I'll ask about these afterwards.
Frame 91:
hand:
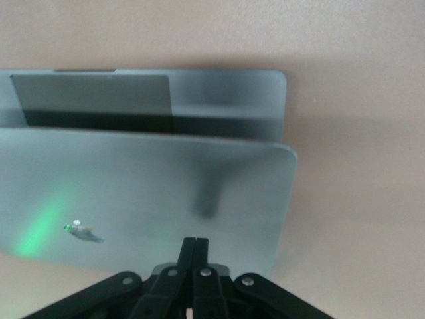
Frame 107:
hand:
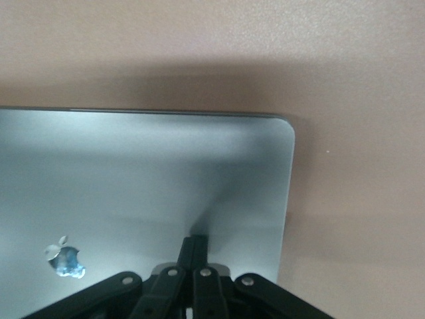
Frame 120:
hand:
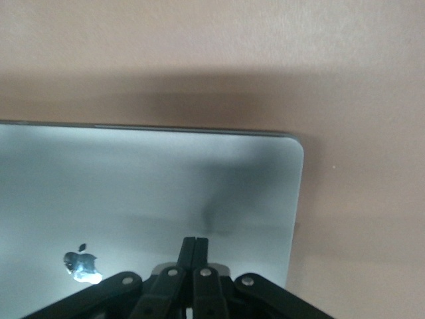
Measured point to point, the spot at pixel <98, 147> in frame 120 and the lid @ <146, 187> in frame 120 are 3.9 cm apart.
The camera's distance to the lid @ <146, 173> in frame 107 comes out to 14.9 cm.
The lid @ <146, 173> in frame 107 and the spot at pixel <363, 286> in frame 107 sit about 16.1 cm from each other.
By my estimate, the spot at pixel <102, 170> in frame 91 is 16.2 cm from the camera.
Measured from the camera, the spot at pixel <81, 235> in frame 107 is 17.5 cm away.
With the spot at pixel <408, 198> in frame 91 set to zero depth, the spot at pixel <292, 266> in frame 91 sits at 4.6 cm.
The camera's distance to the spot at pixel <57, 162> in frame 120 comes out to 16.9 cm.
